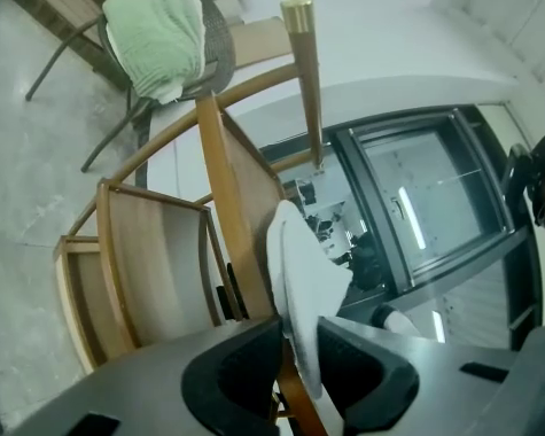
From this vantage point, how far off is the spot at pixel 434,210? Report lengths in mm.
about 736 mm

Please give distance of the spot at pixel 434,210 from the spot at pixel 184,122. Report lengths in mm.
about 1146 mm

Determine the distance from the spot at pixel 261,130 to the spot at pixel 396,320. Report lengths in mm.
about 818 mm

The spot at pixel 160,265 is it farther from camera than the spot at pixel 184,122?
yes

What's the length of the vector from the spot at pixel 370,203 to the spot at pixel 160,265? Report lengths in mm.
about 804 mm

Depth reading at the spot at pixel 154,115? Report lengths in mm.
about 827 mm

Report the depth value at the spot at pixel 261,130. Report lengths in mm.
about 753 mm

